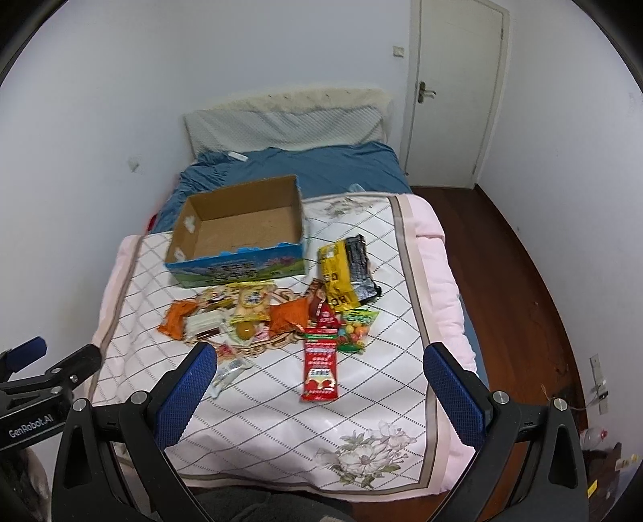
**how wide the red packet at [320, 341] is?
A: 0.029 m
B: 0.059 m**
B

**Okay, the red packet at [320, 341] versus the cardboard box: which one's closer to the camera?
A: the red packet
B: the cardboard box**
A

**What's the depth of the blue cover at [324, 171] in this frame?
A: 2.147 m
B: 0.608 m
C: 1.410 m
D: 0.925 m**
C

